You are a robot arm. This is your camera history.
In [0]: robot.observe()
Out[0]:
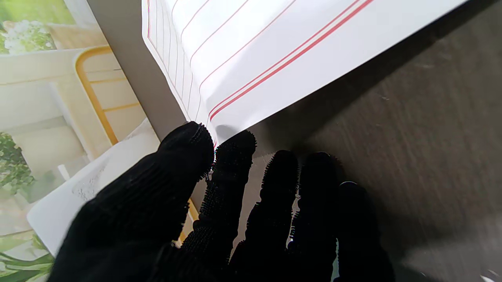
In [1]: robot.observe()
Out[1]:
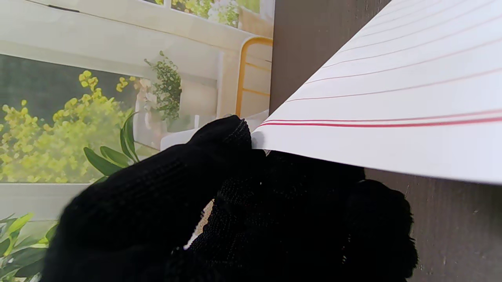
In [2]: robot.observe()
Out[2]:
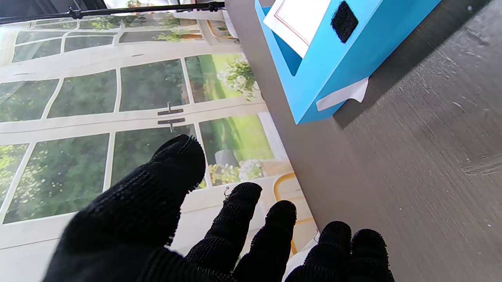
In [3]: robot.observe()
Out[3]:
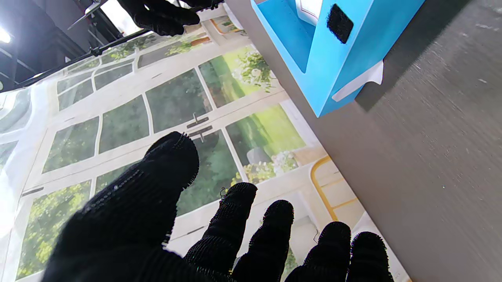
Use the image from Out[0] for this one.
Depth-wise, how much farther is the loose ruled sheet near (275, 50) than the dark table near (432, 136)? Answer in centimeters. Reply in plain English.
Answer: by 3.0cm
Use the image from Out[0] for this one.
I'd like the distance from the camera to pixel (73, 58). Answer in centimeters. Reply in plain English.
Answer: 35.3cm from the camera.
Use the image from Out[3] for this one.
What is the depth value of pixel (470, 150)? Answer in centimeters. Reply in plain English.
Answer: 17.5cm, roughly.
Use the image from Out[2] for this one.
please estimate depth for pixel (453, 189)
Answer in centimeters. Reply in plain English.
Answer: It's roughly 17.2cm from the lens.
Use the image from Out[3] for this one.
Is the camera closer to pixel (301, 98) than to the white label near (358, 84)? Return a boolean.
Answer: False
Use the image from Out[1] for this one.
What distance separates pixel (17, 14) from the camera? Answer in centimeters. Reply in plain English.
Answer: 29.9cm or so.
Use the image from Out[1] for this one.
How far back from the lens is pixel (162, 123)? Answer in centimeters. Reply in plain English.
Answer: It's roughly 38.0cm from the lens.
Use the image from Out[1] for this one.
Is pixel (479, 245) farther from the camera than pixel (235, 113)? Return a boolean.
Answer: False
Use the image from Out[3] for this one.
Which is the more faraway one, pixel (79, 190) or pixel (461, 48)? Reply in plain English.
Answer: Pixel (79, 190) is farther.
